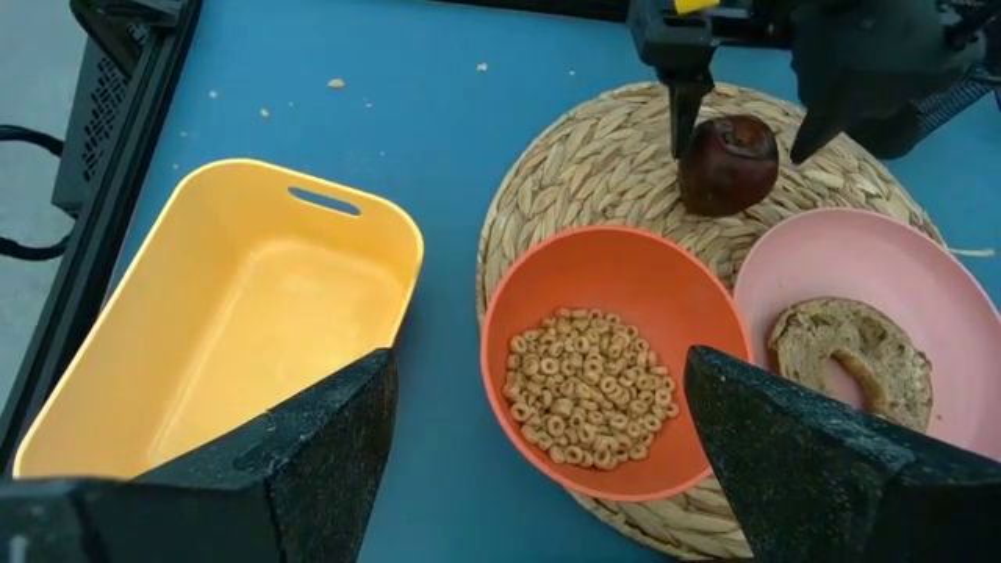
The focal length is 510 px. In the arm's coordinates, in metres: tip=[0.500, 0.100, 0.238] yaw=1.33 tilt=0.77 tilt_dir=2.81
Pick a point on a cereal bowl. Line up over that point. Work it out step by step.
Cereal bowl: at (599, 272)
Spot straight below the gripper: (491, 465)
Error right in the picture ≈ 0.064 m
Error up in the picture ≈ 0.112 m
Picture right, in the arm's axes = (cos(yaw), sin(yaw)) = (cos(1.33), sin(1.33)) = (0.238, 0.971)
Picture up, in the arm's axes = (-sin(yaw), cos(yaw)) = (-0.971, 0.238)
Move = error right × picture right + error up × picture up = 0.064 × (0.238, 0.971) + 0.112 × (-0.971, 0.238) = (-0.094, 0.089) m
New position = tip + move = (0.500, 0.100) + (-0.094, 0.089) = (0.406, 0.189) m
Length of the move = √((-0.094)² + 0.089²) = 0.129 m
Lined up to begin with (within 0.02 m)? 0.129 ≥ 0.02, so no
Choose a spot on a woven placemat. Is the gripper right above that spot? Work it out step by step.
Woven placemat: at (591, 172)
Spot straight below the gripper: (491, 465)
Error right in the picture ≈ 0.075 m
Error up in the picture ≈ 0.212 m
Picture right, in the arm's axes = (cos(yaw), sin(yaw)) = (cos(1.33), sin(1.33)) = (0.238, 0.971)
Picture up, in the arm's axes = (-sin(yaw), cos(yaw)) = (-0.971, 0.238)
Move = error right × picture right + error up × picture up = 0.075 × (0.238, 0.971) + 0.212 × (-0.971, 0.238) = (-0.188, 0.123) m
New position = tip + move = (0.500, 0.100) + (-0.188, 0.123) = (0.312, 0.223) m
Length of the move = √((-0.188)² + 0.123²) = 0.225 m
Lined up (within 0.02 m)? 0.225 ≥ 0.02, so no
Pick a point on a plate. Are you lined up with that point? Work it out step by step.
Plate: at (839, 252)
Spot straight below the gripper: (491, 465)
Error right in the picture ≈ 0.253 m
Error up in the picture ≈ 0.145 m
Picture right, in the arm's axes = (cos(yaw), sin(yaw)) = (cos(1.33), sin(1.33)) = (0.238, 0.971)
Picture up, in the arm's axes = (-sin(yaw), cos(yaw)) = (-0.971, 0.238)
Move = error right × picture right + error up × picture up = 0.253 × (0.238, 0.971) + 0.145 × (-0.971, 0.238) = (-0.081, 0.280) m
New position = tip + move = (0.500, 0.100) + (-0.081, 0.280) = (0.419, 0.380) m
Length of the move = √((-0.081)² + 0.280²) = 0.291 m
Lined up (within 0.02 m)? 0.291 ≥ 0.02, so no
